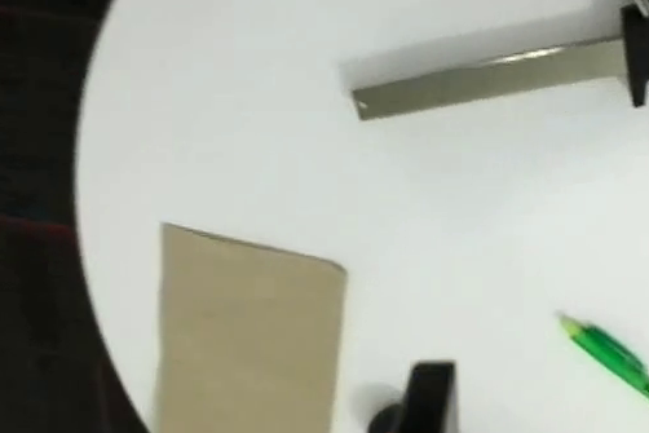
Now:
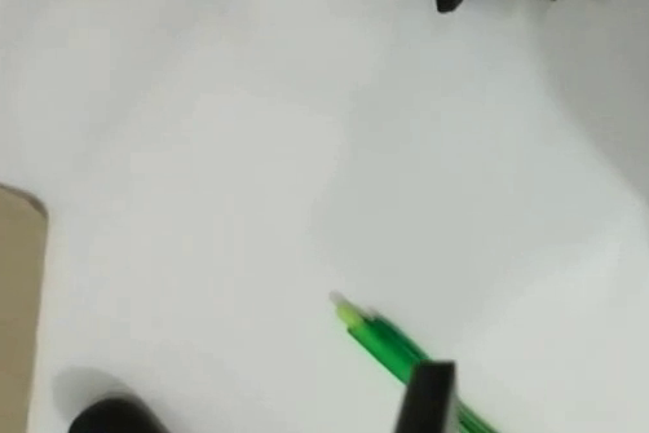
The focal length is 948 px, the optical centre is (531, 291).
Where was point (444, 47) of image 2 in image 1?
[636, 130]
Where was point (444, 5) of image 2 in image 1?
[637, 102]
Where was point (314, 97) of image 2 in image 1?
[540, 172]
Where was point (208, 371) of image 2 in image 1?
[466, 379]
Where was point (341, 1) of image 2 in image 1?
[558, 104]
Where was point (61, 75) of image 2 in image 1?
[358, 176]
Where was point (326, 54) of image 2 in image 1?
[548, 142]
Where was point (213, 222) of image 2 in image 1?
[468, 269]
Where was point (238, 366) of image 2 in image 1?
[488, 373]
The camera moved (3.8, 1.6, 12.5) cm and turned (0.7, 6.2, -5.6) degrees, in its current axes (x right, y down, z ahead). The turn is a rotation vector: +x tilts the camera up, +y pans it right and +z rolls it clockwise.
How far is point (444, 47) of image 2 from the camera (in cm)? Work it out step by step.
Match in image 1: (636, 130)
Lens distortion: small
With the camera's turn undone = (636, 130) rotated by (-0.7, -6.2, 5.6) degrees = (548, 149)
Shift in x = 548 - 444 = 104 px
Pixels from centre = 548 - 531 = 17 px
Depth = (focal length · move right - pixels from centre · move ahead) / shift = (948 · 3.8 - 17 · 12.5) / 104 = (3602.4 - 212.5) / 104 = 3389.9 / 104 = 32.6 cm
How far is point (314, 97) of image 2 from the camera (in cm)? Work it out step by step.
Match in image 1: (540, 172)
Lens distortion: small
With the camera's turn undone = (540, 172) rotated by (-0.7, -6.2, 5.6) degrees = (448, 180)
Shift in x = 448 - 314 = 134 px
Pixels from centre = 448 - 531 = -83 px
Depth = (focal length · move right - pixels from centre · move ahead) / shift = (948 · 3.8 - (-83) · 12.5) / 134 = (3602.4 - (-1037.5)) / 134 = 4639.9 / 134 = 34.6 cm
